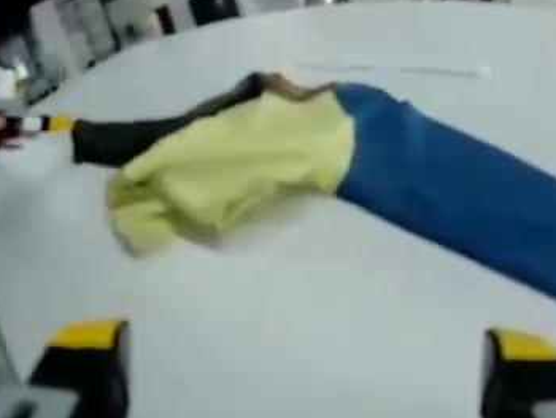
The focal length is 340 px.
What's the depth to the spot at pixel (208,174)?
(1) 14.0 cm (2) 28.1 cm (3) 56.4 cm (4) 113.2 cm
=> 2
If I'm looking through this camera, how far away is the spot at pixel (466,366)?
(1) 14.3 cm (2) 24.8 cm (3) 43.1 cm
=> 1
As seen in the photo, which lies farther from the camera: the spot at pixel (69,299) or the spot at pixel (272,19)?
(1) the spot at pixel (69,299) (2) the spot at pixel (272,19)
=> 2
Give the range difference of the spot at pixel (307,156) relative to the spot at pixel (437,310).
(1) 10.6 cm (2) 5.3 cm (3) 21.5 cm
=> 1
